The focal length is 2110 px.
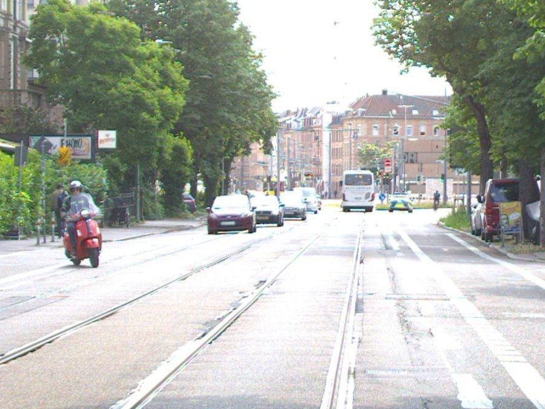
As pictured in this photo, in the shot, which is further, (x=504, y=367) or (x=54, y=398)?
(x=504, y=367)

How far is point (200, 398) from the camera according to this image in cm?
1541

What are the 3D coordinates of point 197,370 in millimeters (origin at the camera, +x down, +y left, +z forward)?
(1409, 635, 18084)

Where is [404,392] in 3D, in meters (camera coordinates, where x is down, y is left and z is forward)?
(1.43, -1.00, 16.07)

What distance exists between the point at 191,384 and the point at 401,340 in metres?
5.28

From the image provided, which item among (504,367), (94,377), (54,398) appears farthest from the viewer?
(504,367)

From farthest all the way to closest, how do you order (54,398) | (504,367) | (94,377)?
(504,367)
(94,377)
(54,398)

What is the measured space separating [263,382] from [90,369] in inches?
68.3

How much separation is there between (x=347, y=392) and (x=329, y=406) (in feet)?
4.10

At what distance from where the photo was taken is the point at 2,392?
15.8 metres

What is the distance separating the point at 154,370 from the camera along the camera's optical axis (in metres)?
18.0

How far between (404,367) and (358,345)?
2611 mm

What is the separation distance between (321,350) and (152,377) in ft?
11.3

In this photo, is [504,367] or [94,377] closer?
[94,377]

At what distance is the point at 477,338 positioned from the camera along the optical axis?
22.1m

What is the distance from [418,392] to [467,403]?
826mm

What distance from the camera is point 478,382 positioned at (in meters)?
17.0

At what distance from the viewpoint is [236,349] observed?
66.9 feet

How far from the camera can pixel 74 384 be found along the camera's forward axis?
16.6m

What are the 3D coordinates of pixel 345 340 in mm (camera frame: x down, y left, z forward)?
(1382, -744, 21575)

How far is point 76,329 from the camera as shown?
23241 mm

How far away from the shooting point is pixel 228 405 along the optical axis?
15.1m
